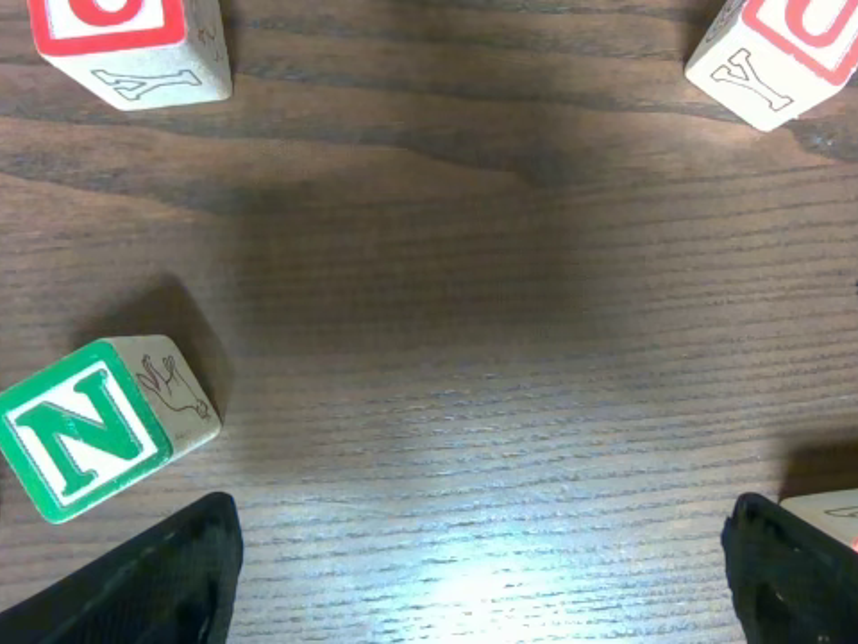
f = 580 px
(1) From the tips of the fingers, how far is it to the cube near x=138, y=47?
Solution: 4.6 in
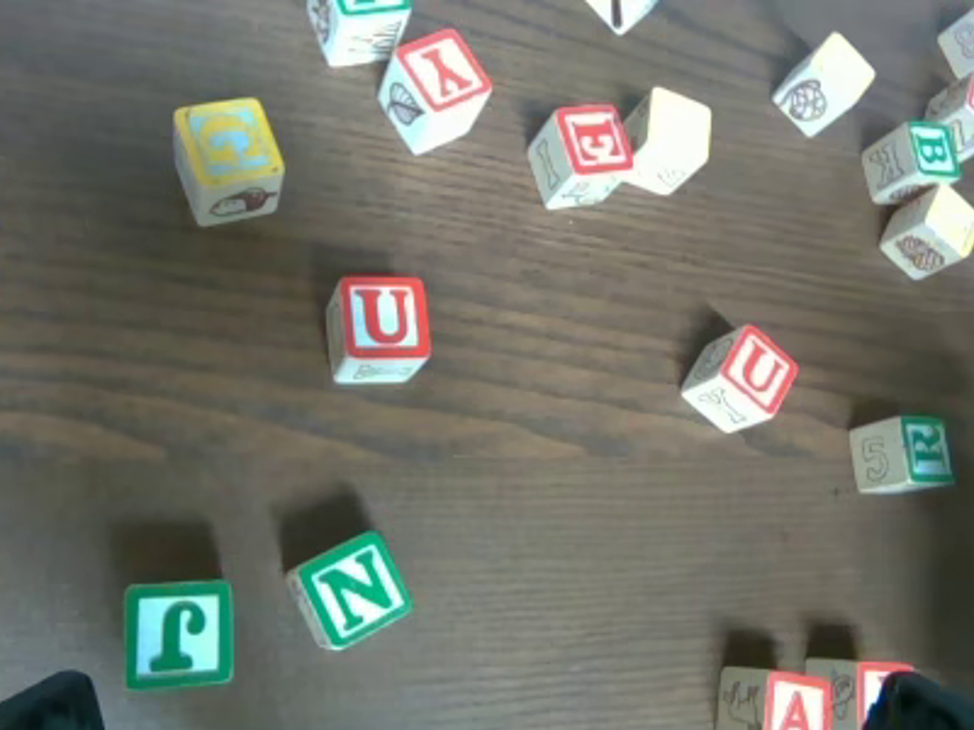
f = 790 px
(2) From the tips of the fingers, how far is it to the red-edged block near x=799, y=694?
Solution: 9.8 in
